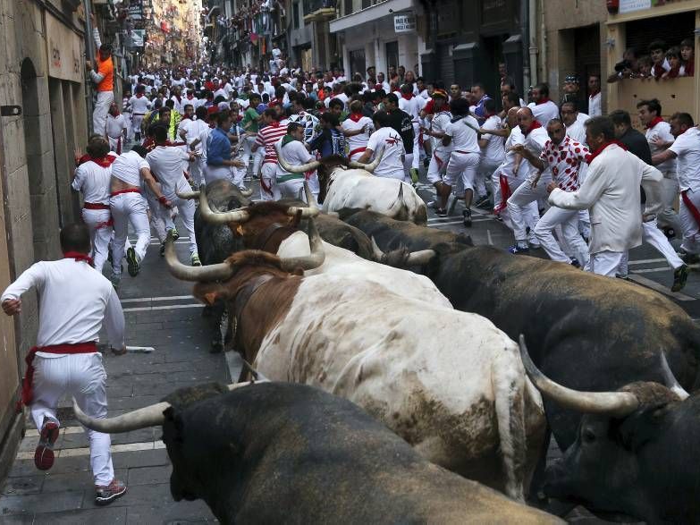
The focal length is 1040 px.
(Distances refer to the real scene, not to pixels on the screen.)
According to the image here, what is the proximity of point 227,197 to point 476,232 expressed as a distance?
518 cm

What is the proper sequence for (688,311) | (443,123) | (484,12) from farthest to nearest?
(484,12) > (443,123) > (688,311)

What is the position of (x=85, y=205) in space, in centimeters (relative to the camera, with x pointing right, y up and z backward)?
(-311, 67, -1218)

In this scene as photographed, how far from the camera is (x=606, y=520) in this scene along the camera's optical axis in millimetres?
4420

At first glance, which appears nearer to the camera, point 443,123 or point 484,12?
point 443,123

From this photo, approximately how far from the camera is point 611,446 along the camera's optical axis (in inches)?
170

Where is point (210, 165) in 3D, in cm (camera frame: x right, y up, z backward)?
(-206, 143, -1532)

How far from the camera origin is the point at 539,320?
594 cm

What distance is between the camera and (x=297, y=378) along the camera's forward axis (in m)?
5.27

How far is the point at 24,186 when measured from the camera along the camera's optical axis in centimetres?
918

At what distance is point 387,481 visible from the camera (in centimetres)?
327

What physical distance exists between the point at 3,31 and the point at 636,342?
611 cm

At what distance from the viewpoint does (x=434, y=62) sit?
111 ft

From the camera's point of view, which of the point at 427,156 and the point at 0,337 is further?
the point at 427,156

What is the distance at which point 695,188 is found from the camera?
476 inches

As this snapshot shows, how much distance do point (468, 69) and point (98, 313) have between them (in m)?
24.8

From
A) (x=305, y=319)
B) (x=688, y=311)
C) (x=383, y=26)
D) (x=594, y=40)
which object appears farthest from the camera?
(x=383, y=26)

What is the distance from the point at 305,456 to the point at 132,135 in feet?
107

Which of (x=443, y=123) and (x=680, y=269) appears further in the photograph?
(x=443, y=123)

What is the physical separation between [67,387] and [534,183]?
297 inches

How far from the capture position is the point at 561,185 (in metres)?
11.4

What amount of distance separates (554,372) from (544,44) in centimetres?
1900

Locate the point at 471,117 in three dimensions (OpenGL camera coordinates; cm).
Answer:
(191, 228, -1631)
